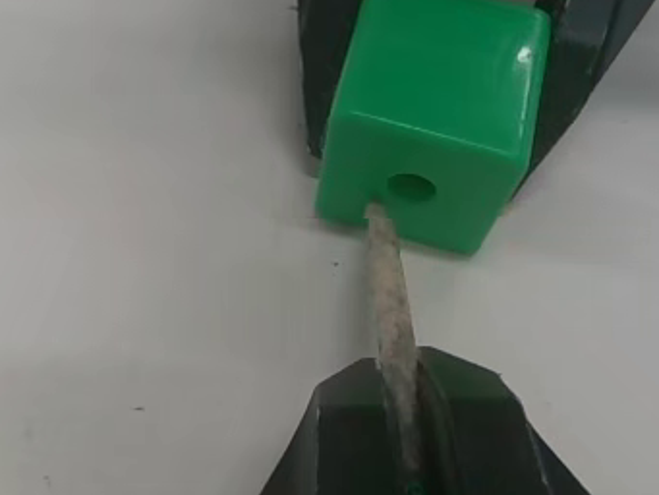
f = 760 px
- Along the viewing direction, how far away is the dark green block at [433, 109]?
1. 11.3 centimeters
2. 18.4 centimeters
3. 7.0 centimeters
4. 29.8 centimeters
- 1. 11.3 centimeters
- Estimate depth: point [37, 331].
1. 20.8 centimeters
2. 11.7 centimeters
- 2. 11.7 centimeters
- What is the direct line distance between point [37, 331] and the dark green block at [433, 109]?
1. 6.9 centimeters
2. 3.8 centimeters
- 1. 6.9 centimeters
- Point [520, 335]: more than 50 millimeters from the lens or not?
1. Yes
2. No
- 1. Yes
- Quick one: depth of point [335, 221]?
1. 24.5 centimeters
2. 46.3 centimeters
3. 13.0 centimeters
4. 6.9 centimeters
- 3. 13.0 centimeters
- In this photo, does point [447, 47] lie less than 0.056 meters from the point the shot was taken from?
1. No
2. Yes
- 1. No
